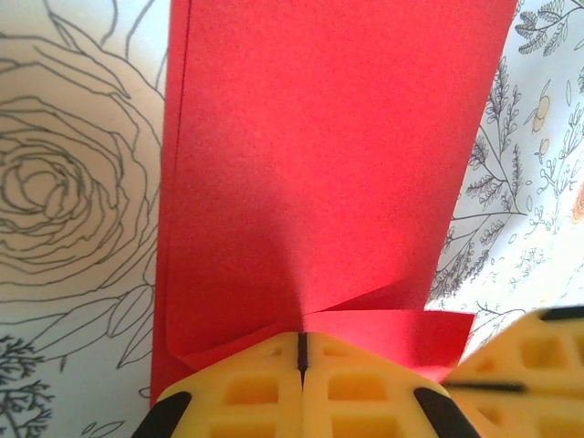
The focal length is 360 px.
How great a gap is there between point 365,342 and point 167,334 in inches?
2.65

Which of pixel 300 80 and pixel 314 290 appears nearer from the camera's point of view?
pixel 300 80

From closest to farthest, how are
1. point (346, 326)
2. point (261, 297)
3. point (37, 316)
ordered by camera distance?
point (37, 316) < point (261, 297) < point (346, 326)

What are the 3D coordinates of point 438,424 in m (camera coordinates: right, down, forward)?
(0.022, 0.031, 0.053)

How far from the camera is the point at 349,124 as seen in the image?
81 mm

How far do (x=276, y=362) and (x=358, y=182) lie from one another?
0.046 meters

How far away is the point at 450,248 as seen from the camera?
129 mm

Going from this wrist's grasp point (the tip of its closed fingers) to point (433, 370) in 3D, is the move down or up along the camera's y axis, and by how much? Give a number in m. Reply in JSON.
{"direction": "down", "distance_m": 0.024}

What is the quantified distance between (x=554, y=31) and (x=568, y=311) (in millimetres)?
95

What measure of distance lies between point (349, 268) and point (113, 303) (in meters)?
0.058

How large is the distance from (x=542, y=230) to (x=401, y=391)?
163mm

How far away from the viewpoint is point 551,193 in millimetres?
172

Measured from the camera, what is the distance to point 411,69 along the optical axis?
8.7cm

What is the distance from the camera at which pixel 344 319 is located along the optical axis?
0.339ft

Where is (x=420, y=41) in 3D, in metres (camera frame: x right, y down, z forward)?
(0.030, -0.043, 0.085)

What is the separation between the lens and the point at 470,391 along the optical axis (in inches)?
3.66

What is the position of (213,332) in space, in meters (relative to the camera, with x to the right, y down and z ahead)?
(-0.018, 0.025, 0.077)

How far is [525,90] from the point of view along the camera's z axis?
0.124 meters

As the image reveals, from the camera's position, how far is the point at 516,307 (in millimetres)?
199

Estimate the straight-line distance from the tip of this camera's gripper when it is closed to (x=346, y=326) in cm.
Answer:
1.8

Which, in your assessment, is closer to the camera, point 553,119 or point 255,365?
point 255,365

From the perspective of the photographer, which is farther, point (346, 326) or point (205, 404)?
point (346, 326)

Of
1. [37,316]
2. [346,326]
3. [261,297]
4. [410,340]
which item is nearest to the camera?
[37,316]

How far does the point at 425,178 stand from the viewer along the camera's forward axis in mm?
104

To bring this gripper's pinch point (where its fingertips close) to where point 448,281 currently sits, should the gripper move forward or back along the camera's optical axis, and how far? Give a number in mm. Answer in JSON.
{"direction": "forward", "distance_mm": 43}

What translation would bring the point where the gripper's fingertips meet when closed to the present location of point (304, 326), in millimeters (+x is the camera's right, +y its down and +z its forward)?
(1, -6, 0)
